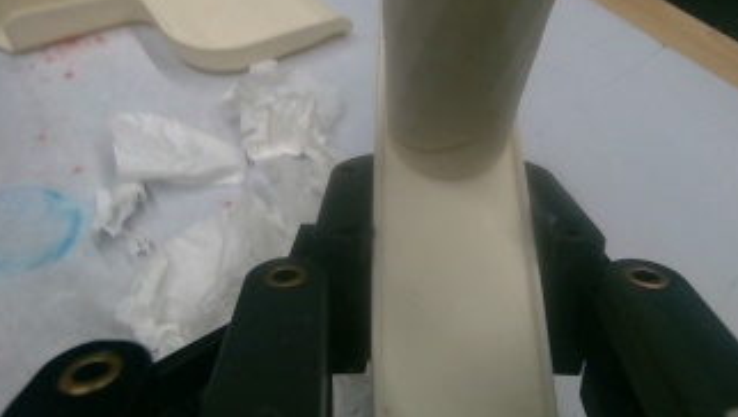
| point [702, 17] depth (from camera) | 1467 mm. |
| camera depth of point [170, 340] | 193 mm. |
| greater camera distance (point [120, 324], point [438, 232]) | Point [120, 324]. |
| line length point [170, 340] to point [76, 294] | 44 mm. |
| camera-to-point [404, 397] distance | 75 mm. |
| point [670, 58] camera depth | 329 mm. |
